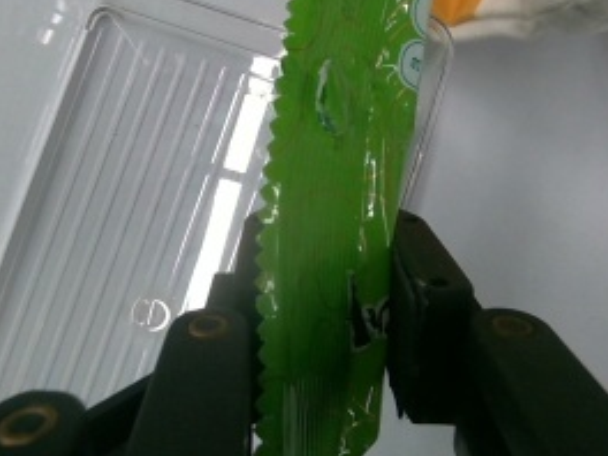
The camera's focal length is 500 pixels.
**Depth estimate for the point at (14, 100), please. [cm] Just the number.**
22.2

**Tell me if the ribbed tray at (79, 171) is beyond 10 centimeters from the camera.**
Yes.

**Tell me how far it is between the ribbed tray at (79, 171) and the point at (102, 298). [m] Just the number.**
0.058

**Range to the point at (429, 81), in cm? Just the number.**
22.6

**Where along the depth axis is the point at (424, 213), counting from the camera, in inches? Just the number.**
8.8

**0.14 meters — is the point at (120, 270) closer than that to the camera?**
No.

